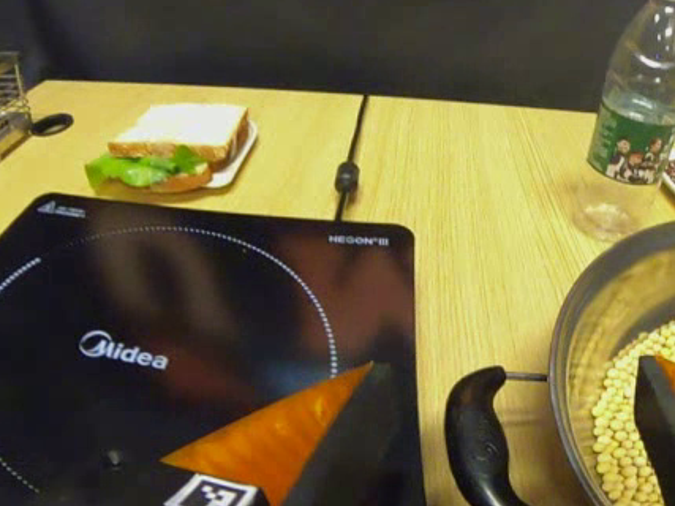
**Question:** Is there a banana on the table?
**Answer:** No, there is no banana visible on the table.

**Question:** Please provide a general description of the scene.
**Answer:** A light wooden table holds several food and kitchen items, including a flat black cooktop and a sandwich with green lettuce. On the right are a clear bottle with a green label and a pot containing pale, round beans. The orange and black fingers of a gripper extend into the foreground.

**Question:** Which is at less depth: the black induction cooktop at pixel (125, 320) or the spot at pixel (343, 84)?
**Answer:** black induction cooktop at pixel (125, 320)

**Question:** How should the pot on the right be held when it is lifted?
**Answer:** By its black handle, keeping it level.

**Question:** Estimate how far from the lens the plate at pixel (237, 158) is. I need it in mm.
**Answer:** 440

